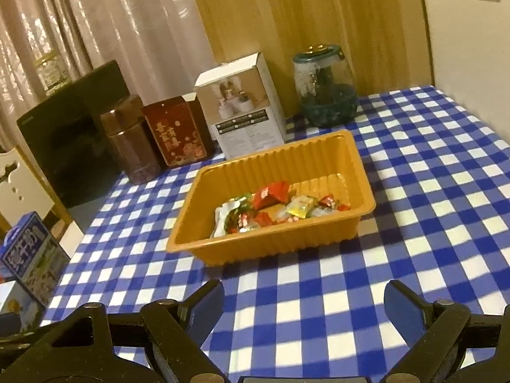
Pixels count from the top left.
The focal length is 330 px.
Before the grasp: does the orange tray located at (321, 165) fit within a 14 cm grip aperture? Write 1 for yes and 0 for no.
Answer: 0
